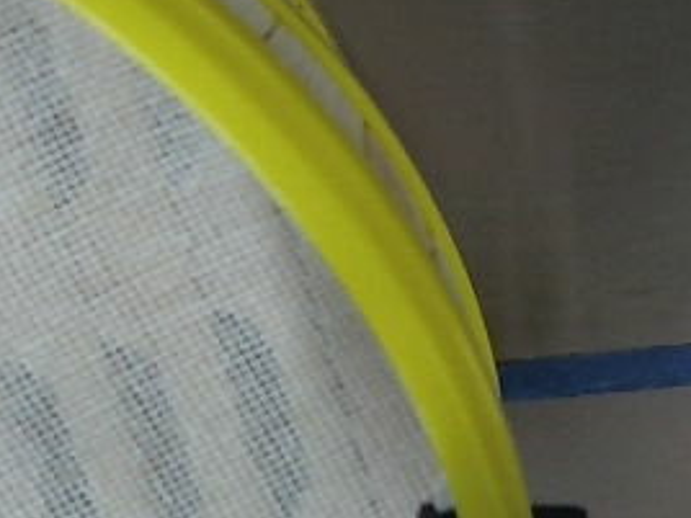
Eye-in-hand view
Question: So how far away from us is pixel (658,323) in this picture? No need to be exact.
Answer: Approx. 0.26 m

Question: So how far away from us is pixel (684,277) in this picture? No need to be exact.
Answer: Approx. 0.26 m

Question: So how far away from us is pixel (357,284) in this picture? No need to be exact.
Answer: Approx. 0.12 m

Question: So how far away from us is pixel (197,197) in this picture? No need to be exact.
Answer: Approx. 0.16 m

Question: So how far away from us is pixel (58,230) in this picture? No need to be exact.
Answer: Approx. 0.17 m

